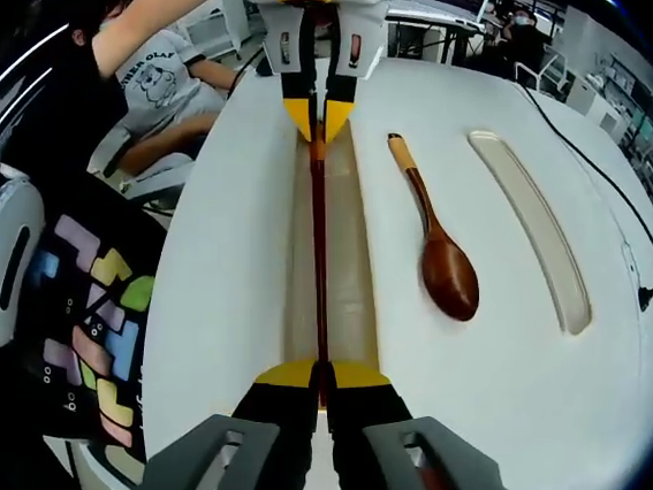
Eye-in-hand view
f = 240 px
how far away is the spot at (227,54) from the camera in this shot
170.3 cm
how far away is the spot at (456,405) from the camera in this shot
11.1 cm
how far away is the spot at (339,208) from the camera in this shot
18.4 cm
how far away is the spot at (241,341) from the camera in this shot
14.2 cm
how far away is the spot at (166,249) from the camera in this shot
18.0 cm
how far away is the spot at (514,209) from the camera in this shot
17.6 cm
